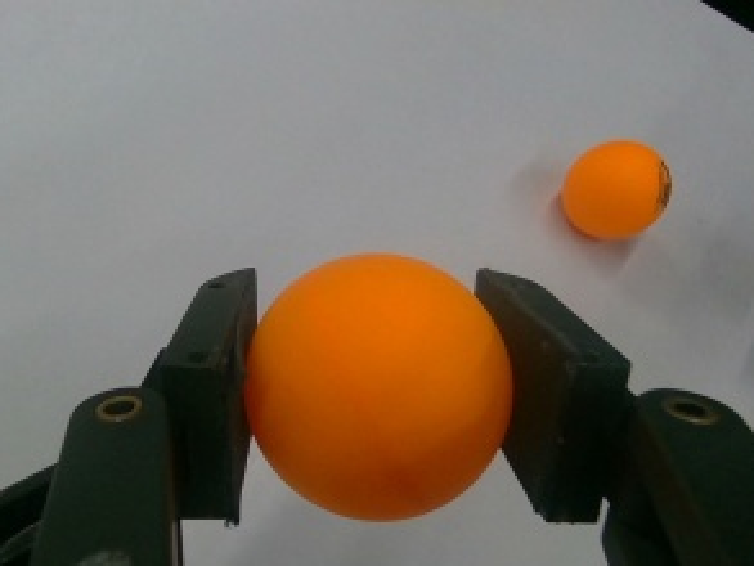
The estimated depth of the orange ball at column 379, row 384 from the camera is 8.0 centimetres.
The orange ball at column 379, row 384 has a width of 4.2 centimetres.
